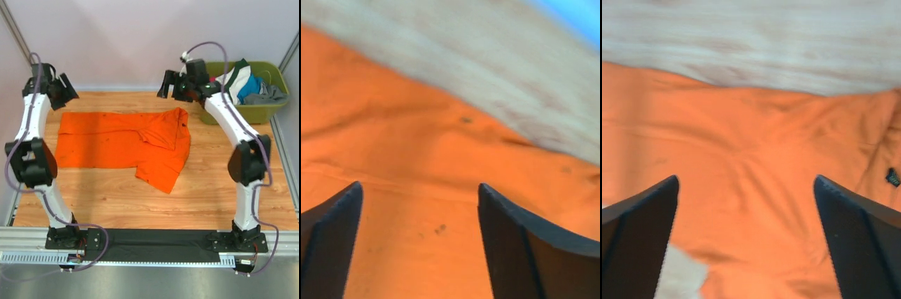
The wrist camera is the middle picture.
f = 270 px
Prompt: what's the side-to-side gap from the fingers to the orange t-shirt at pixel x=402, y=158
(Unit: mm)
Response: Compared with the fingertips, the orange t-shirt at pixel x=402, y=158 sits off to the side by 21 millimeters left.

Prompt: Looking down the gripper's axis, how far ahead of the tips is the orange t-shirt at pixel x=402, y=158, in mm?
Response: For the fingertips to be even with the orange t-shirt at pixel x=402, y=158, the arm must advance 121 millimeters.

